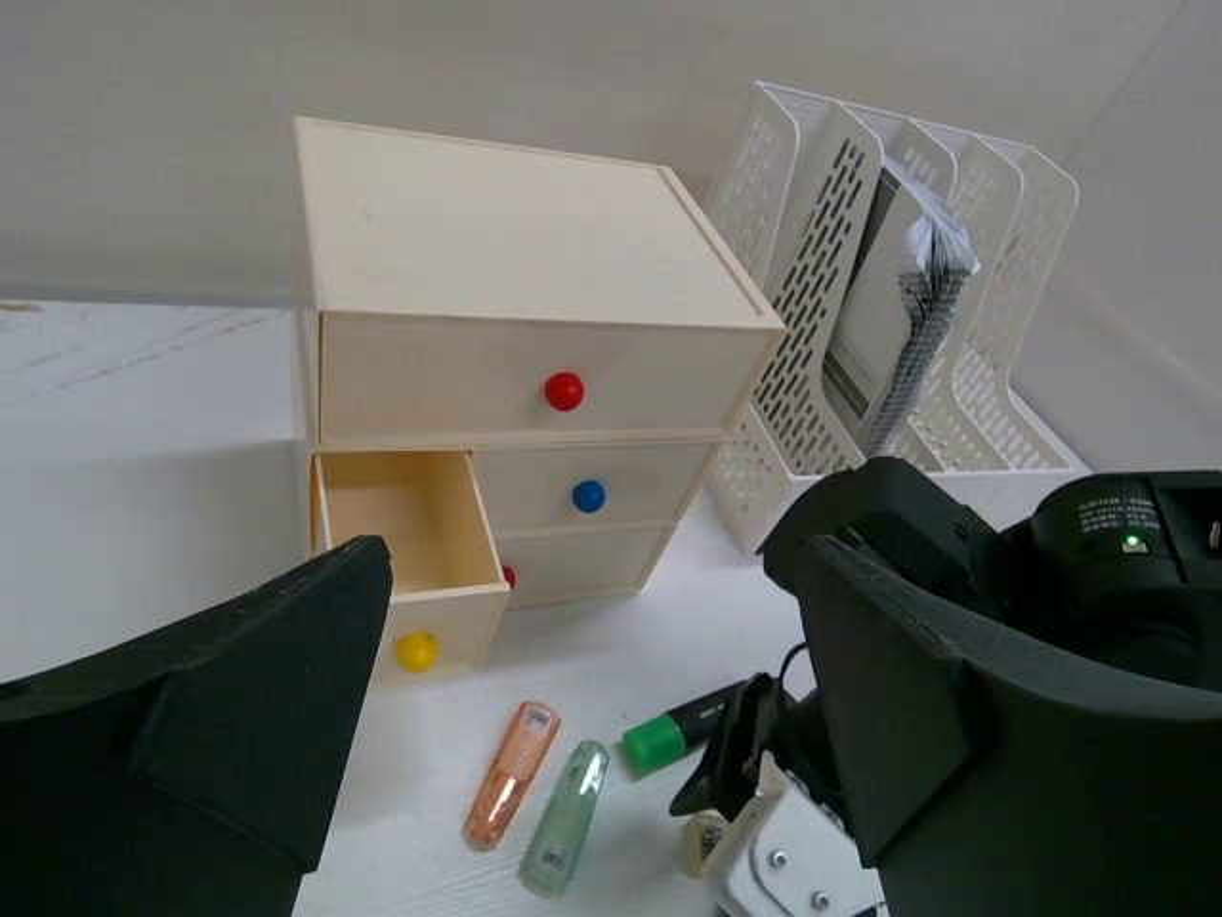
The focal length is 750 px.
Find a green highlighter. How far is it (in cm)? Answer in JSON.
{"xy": [548, 864], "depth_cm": 38.9}
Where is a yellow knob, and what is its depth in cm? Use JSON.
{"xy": [417, 648], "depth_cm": 33.2}
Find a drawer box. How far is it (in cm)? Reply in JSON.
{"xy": [409, 497], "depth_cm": 41.9}
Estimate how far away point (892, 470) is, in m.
0.29
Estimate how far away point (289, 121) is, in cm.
56.7
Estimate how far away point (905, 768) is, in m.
0.09
